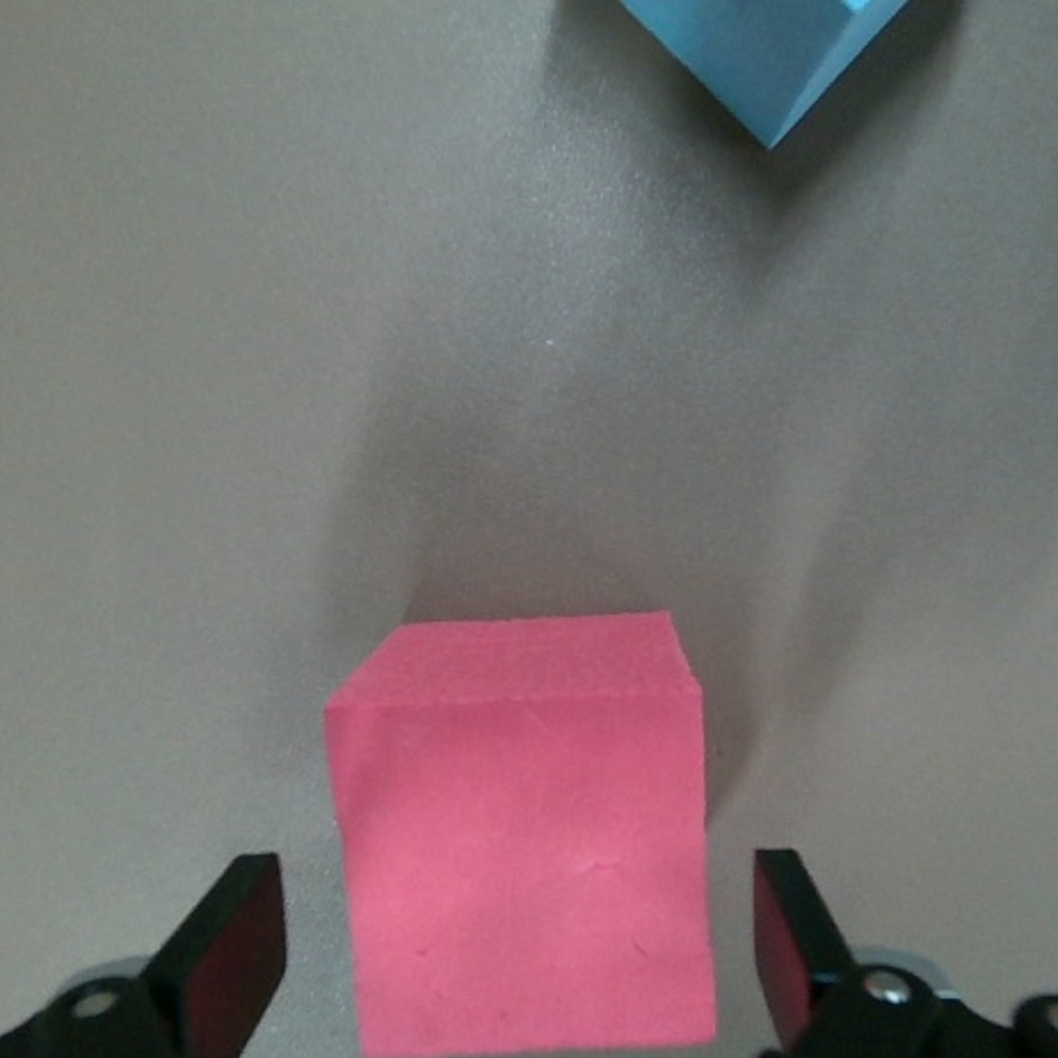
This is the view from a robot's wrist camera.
Prompt: What is the maximum extent of the red block?
Response: Approx. 80 millimeters

Prompt: Jaw opening for the red block?
Response: Approx. 57 millimeters

Prompt: If I'm looking through this camera, how far away is the red block?
Response: Approx. 138 millimeters

